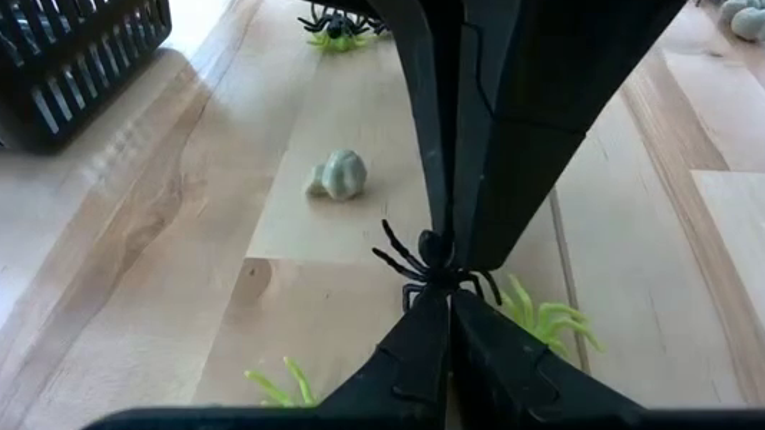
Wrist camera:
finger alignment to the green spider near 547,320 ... 2.4 cm to the right, then 0.4 cm down
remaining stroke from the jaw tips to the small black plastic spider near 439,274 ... 0.7 cm
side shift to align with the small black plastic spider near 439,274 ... 0.2 cm to the left
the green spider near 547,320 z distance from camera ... 11.2 cm
